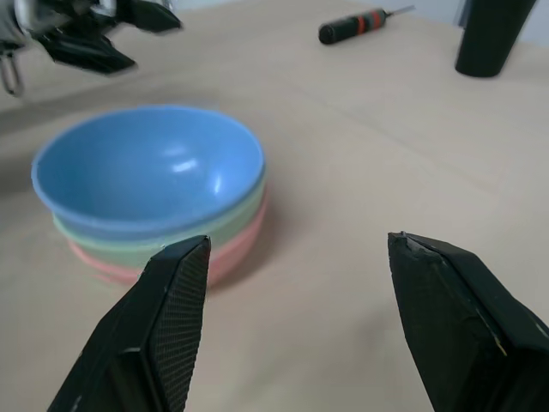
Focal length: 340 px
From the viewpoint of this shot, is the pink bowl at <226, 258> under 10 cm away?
no
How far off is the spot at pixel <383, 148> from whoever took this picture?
about 35.1 cm
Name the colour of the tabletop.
The tabletop is beige.
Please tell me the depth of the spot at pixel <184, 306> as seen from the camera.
about 7.6 cm
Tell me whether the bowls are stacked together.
Yes, they are stacked.
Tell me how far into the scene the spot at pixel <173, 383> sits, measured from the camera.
about 6.7 cm
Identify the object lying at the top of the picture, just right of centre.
A screwdriver.
